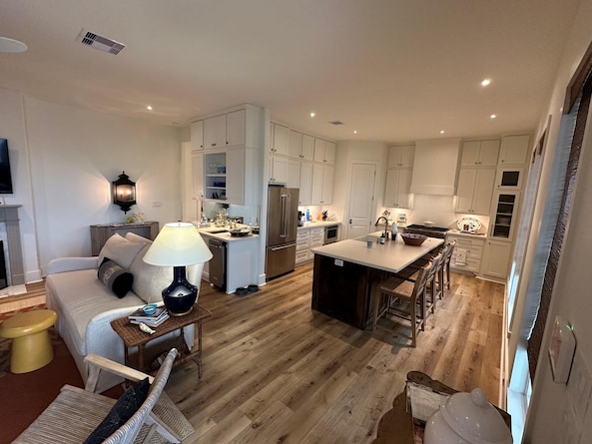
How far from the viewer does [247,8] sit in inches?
68.6

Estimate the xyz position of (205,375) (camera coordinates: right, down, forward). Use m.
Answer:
(-0.80, 1.36, 2.27)

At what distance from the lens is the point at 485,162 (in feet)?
17.0

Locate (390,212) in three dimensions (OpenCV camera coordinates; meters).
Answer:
(2.34, -0.24, 6.56)

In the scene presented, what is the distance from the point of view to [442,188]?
5533 mm

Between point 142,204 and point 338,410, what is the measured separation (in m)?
5.14

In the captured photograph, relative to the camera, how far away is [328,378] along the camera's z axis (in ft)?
7.65

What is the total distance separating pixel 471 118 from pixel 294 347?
412 centimetres

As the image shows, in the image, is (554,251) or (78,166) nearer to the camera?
(554,251)

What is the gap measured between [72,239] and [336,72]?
16.7 feet

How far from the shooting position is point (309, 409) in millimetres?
1997

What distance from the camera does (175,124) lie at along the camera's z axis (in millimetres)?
5288

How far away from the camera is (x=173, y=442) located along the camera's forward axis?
1.64 metres

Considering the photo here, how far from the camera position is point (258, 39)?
209 cm

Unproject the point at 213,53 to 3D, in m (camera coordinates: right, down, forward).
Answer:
(-0.75, -1.52, 2.34)

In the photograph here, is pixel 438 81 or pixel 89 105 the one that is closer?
pixel 438 81

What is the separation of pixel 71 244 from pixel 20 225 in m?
0.78

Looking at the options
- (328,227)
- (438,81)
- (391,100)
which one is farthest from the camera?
(328,227)

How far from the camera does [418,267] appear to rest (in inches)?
142

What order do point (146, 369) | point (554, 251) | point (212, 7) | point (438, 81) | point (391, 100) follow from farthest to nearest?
point (391, 100)
point (438, 81)
point (146, 369)
point (212, 7)
point (554, 251)

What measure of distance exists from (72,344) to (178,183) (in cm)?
408

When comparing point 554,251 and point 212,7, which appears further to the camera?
point 212,7

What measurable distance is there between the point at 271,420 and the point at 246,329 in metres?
1.21
